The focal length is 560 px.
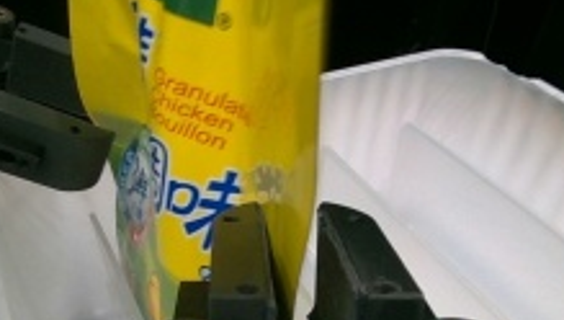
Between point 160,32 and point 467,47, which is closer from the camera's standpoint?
point 160,32

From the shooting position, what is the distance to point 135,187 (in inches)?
6.57

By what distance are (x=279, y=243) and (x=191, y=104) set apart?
53 millimetres

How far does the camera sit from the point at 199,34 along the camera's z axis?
13.3 cm

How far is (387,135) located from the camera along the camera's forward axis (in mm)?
287

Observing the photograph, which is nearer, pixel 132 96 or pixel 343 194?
pixel 132 96

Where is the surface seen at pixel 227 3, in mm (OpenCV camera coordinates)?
(-11, -31, 116)

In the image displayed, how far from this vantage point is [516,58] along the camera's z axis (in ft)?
4.627

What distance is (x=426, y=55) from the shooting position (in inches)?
10.97

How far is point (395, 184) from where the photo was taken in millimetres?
299

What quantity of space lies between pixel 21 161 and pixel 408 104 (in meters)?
0.186

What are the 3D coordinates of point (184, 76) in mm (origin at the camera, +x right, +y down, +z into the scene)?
(-24, -20, 137)

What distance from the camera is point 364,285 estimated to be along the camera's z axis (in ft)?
0.254

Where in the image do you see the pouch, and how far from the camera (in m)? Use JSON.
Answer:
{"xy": [212, 68], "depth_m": 0.133}

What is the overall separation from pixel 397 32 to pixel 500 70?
50.45 inches

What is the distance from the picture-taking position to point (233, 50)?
12.9cm

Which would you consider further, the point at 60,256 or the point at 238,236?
the point at 60,256

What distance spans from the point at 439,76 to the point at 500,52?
1.232 meters
